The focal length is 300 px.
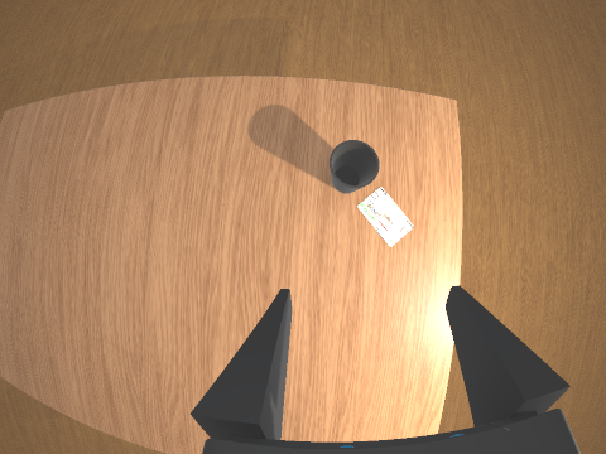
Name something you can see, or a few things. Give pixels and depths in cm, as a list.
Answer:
- card [385,216]: 46.2 cm
- cup [352,165]: 45.9 cm

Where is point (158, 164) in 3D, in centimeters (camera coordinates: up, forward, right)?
(10.9, 47.6, -25.7)

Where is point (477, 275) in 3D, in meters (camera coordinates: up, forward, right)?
(-0.232, 1.213, 0.818)

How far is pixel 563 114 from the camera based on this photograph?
128.8 centimetres

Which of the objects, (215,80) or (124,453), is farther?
(124,453)

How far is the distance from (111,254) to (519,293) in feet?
5.405

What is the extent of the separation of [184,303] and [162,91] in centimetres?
39.4

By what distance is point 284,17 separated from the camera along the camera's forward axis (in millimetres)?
1347

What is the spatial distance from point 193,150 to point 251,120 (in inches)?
4.42

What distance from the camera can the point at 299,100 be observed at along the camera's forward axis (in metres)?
0.483

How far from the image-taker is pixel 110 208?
1.544ft

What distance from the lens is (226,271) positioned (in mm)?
458

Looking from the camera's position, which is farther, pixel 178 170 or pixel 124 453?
pixel 124 453

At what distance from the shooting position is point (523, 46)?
1335 mm

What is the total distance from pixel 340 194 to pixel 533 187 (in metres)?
1.421

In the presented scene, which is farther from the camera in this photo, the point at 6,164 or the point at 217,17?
the point at 217,17

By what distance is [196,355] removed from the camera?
0.447m

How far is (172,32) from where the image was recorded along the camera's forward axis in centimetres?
135.3
